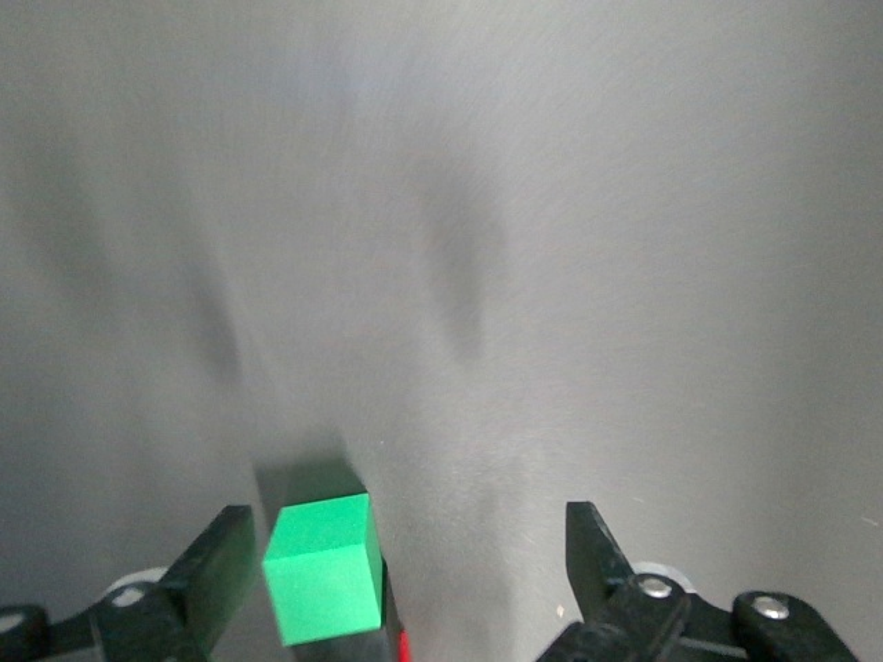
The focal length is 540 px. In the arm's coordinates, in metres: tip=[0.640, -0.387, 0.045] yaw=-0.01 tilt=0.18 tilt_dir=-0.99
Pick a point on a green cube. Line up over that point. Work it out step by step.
Green cube: at (323, 564)
Where the gripper would land: (406, 457)
Gap right in the picture ≈ -0.032 m
Gap up in the picture ≈ -0.024 m
Picture right, in the arm's axes = (cos(yaw), sin(yaw)) = (cos(-0.01), sin(-0.01)) = (1.000, -0.010)
Picture up, in the arm's axes = (-sin(yaw), cos(yaw)) = (0.010, 1.000)
Move = gap right · picture right + gap up · picture up = -0.032 · (1.000, -0.010) + (-0.024) · (0.010, 1.000) = (-0.032, -0.024) m
Goal = tip + move = (0.640, -0.387) + (-0.032, -0.024) = (0.608, -0.411) m
Distance to move = √((-0.032)² + (-0.024)²) = 0.040 m
Lined up already (within 0.02 m)? 0.040 ≥ 0.02, so no
